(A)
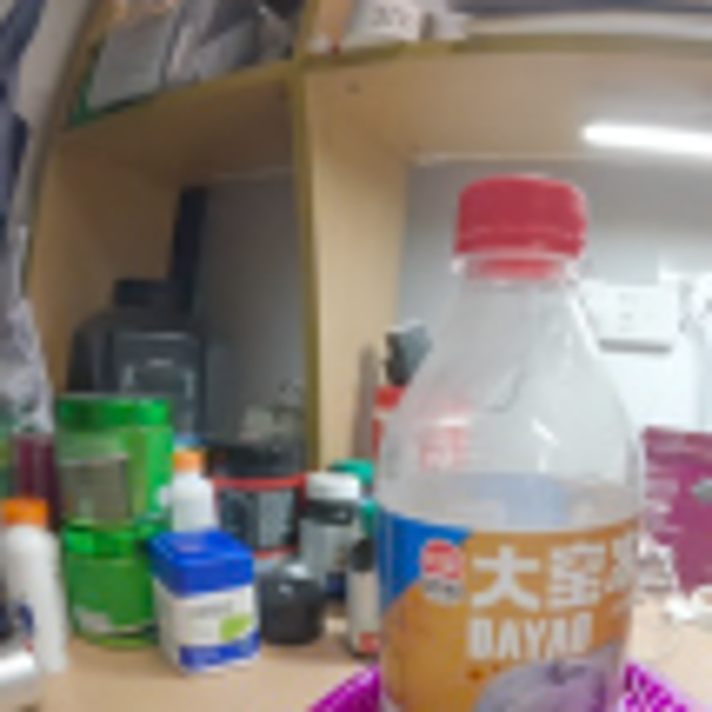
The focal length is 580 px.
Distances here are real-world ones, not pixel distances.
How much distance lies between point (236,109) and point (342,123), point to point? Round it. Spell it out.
Twelve centimetres.
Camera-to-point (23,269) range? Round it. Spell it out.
Sixty-two centimetres.
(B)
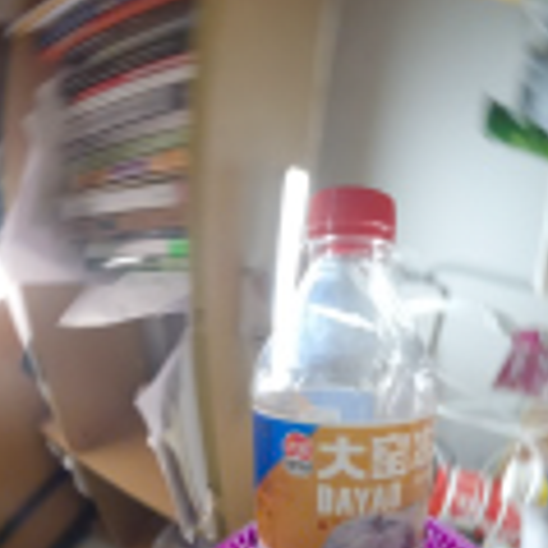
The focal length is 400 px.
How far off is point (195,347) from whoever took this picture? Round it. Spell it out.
Thirty-nine centimetres.
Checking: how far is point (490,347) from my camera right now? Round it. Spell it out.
Sixty-two centimetres.
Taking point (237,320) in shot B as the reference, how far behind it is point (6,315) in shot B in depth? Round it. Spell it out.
Twenty-five centimetres.
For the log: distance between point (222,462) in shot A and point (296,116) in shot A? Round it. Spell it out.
Thirty-one centimetres.
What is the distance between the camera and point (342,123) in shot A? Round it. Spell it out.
Fifty-five centimetres.
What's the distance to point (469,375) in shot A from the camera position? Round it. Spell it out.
Ten centimetres.
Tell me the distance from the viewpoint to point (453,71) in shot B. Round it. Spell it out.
Fifty-three centimetres.
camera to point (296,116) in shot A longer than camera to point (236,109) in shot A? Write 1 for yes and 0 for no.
0
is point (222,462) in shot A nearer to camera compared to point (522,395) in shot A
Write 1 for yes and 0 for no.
0
